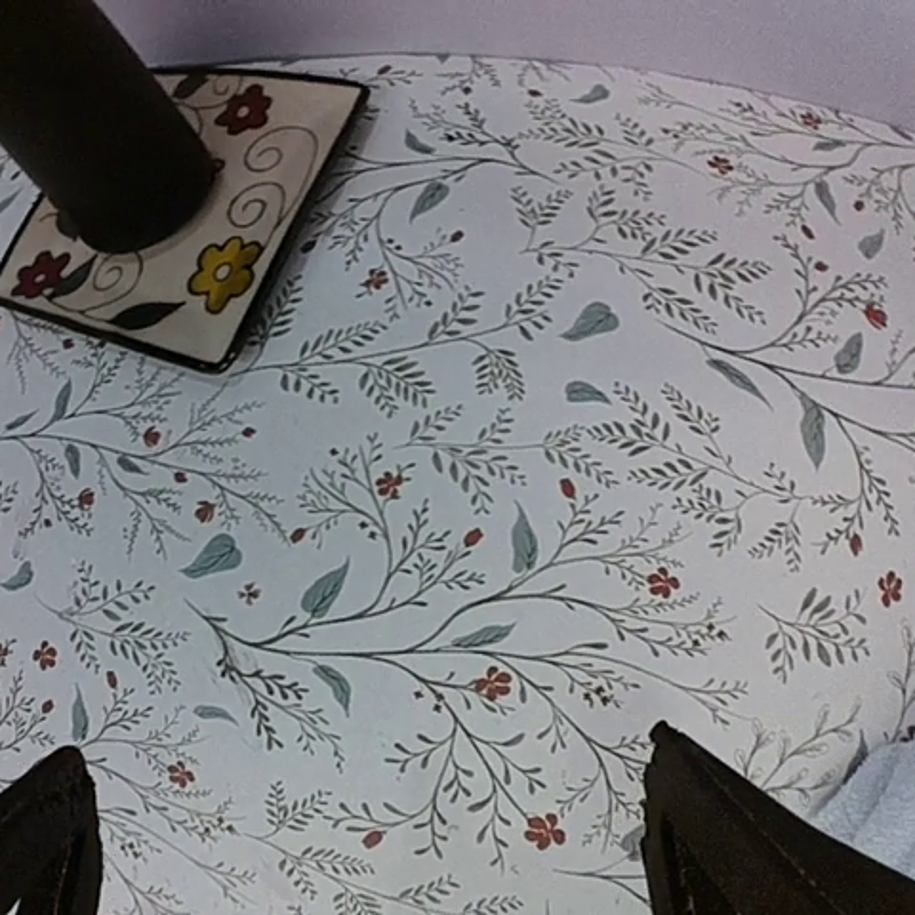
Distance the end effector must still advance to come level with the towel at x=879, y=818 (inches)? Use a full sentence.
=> The forward offset of the towel at x=879, y=818 from the gripper's fingertips along the gripper's pointing direction is 2.1 inches.
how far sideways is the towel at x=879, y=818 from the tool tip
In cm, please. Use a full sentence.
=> The lateral shift required before the jaws line up with the towel at x=879, y=818 is 25.3 centimeters right.
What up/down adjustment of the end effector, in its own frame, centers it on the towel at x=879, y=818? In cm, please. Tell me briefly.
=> It's 16.6 centimeters down.
